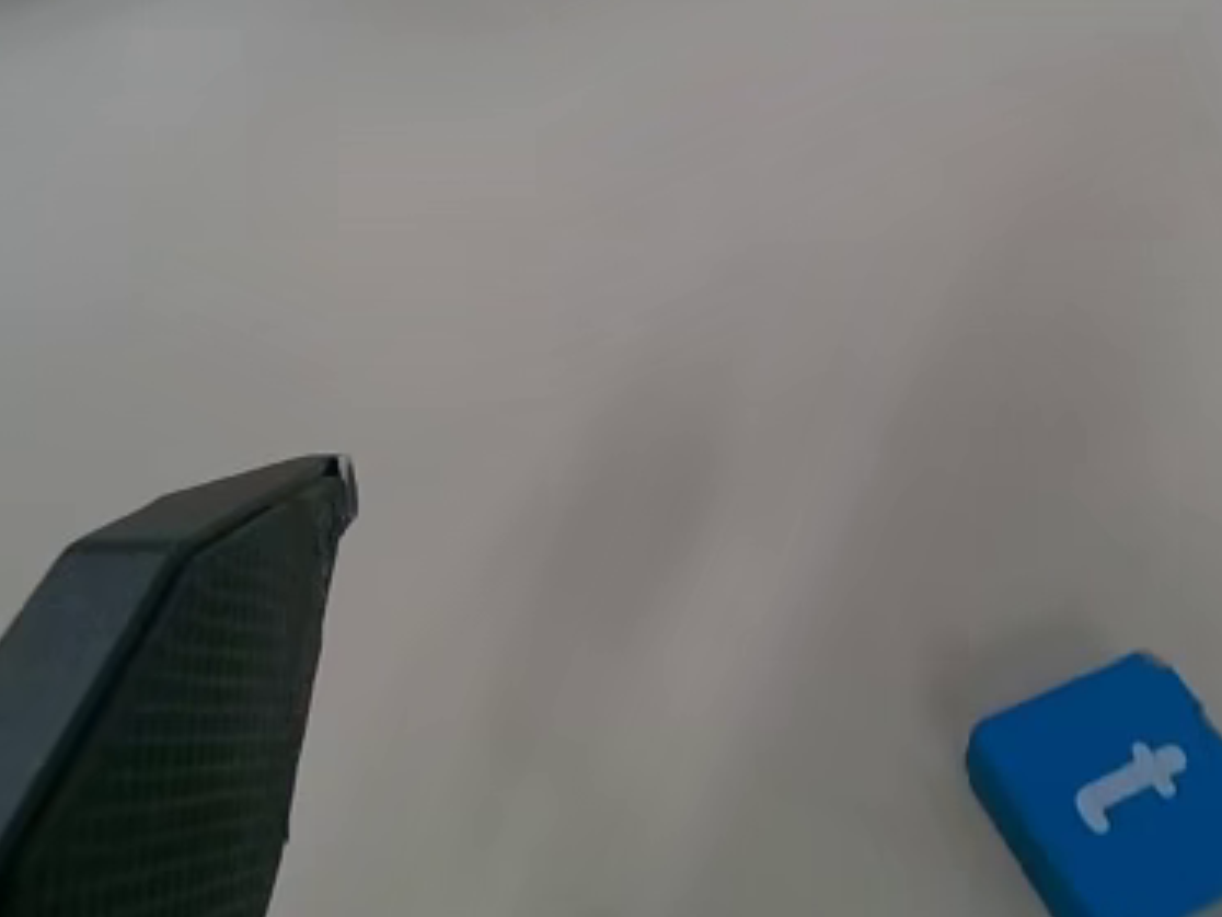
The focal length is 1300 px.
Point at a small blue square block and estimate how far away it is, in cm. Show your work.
Location: (1134, 816)
Opposite edges: (1058, 687), (1198, 910)
Apparent size = sqrt((1198 - 1058)^2 + (910 - 687)^2) = 263 px
Real size: about 3.2 cm
Depth = focal length * real size / apparent size = 1300 * 3.2 / 263 = 15.8 cm
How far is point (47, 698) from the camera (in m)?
0.063
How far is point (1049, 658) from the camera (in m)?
0.187
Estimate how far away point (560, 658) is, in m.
0.186
